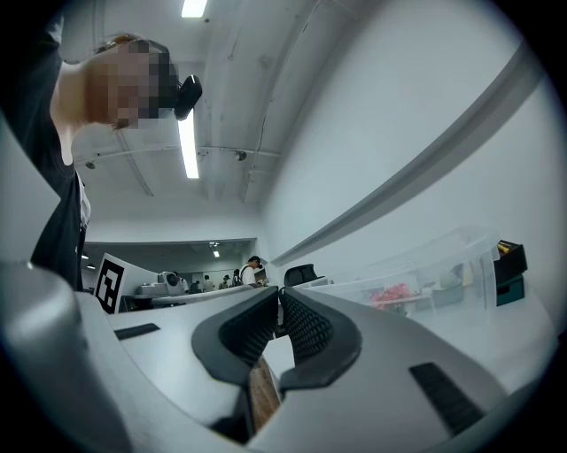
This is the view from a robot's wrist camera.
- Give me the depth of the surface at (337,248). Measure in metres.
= 1.40
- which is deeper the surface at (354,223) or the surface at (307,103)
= surface at (307,103)
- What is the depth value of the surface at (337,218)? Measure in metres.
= 1.23
